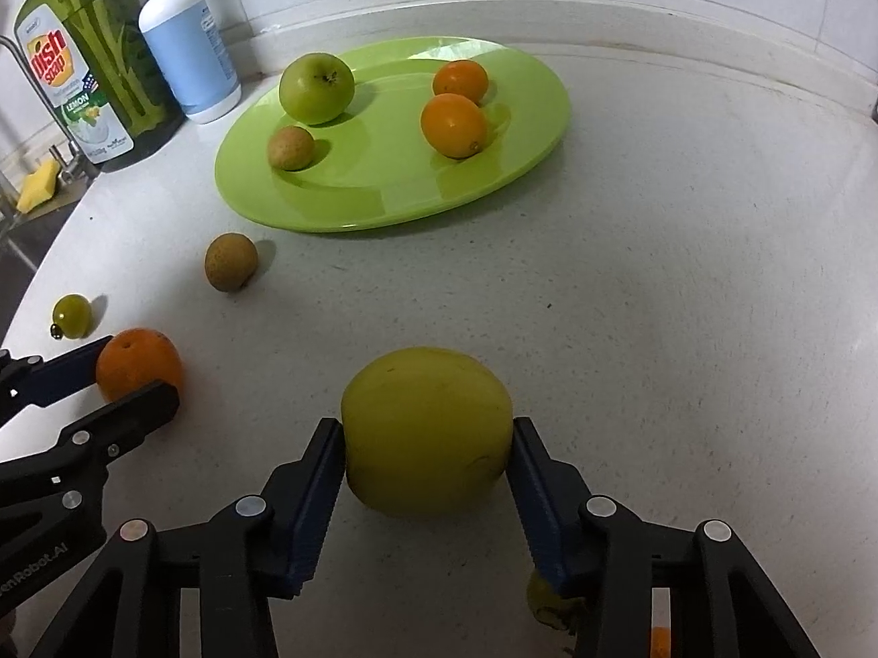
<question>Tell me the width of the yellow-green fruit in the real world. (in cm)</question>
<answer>About 4.4 centimetres.</answer>
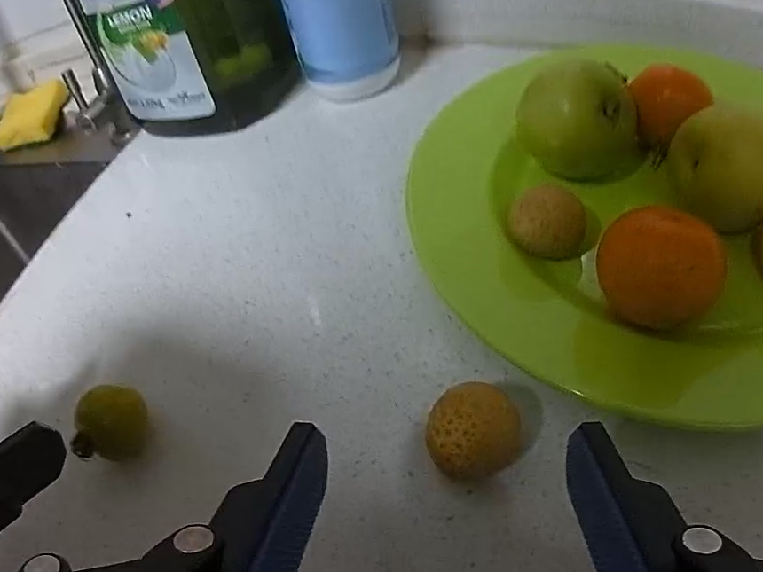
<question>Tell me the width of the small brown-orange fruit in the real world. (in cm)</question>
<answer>About 2.8 centimetres.</answer>
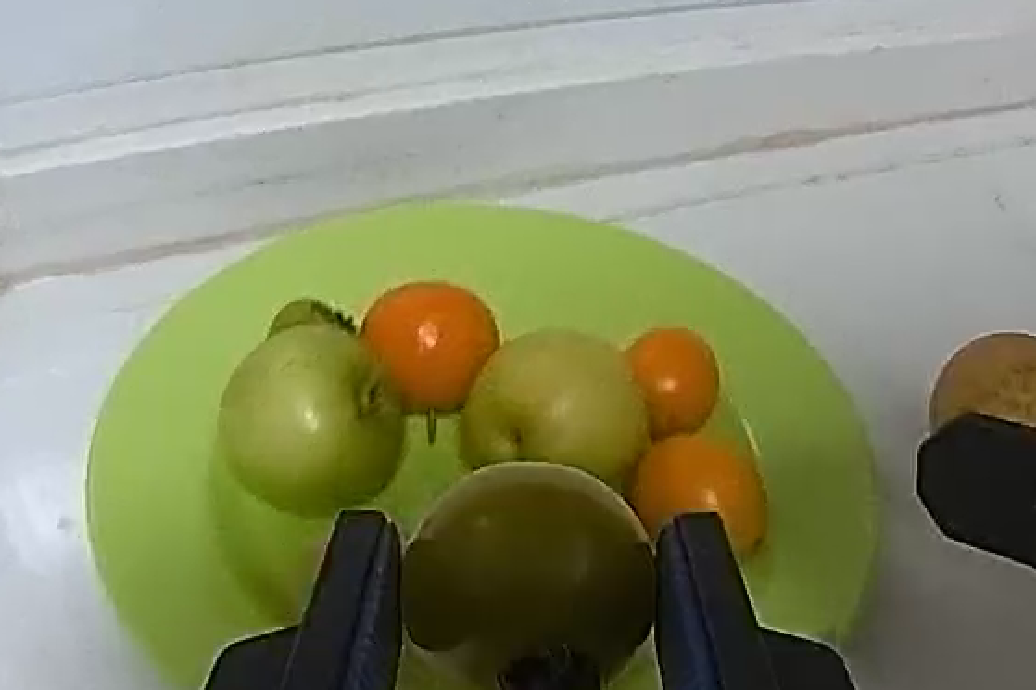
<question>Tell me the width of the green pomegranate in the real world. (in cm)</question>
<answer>About 2.6 centimetres.</answer>
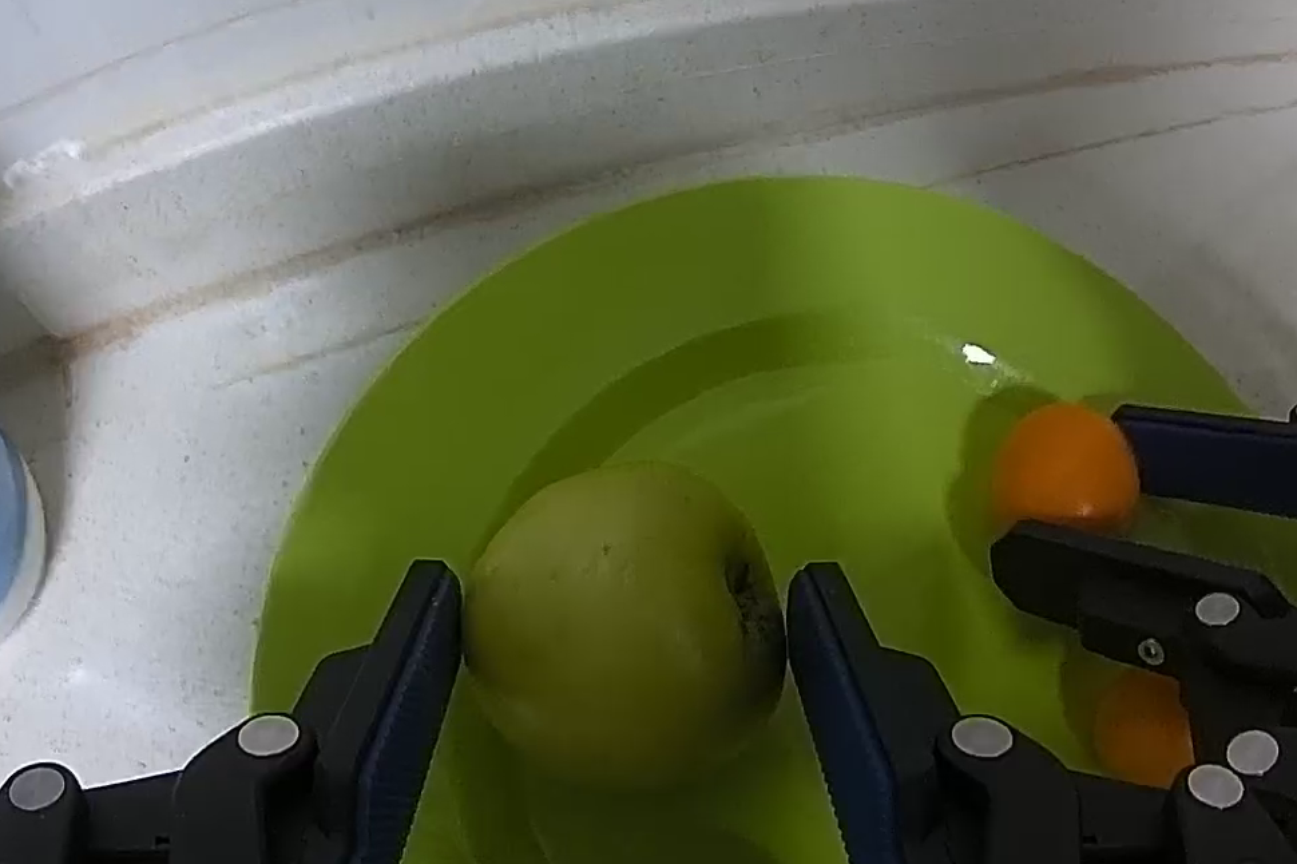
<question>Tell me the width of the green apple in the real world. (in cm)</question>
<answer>About 4.3 centimetres.</answer>
